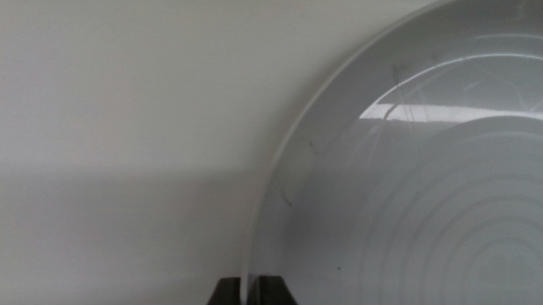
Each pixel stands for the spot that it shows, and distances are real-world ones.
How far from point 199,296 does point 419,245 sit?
7.1 centimetres

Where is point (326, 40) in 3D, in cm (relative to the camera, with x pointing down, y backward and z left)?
(-3.2, -11.5, -1.6)

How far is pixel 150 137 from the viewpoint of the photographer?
0.375ft

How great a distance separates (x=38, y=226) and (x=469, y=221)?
13.2cm

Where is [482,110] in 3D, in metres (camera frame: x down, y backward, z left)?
(-0.013, -0.127, -0.066)

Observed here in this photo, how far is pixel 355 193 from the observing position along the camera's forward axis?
0.12 meters

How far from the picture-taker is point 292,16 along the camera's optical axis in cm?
11.3

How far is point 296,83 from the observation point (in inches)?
4.55

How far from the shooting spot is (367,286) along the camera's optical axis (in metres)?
0.13

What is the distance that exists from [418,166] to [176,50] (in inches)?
3.19

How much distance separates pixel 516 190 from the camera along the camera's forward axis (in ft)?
0.43

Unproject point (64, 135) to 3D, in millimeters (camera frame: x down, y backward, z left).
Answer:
(-5, -113, 59)

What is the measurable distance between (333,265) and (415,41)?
0.242ft

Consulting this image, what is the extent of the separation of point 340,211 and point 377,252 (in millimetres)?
18

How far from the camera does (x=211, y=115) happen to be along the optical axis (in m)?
0.12

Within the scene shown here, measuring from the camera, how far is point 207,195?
0.12 m

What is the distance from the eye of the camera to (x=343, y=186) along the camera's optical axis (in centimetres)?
12.3

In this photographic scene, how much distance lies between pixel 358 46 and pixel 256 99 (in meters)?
0.03
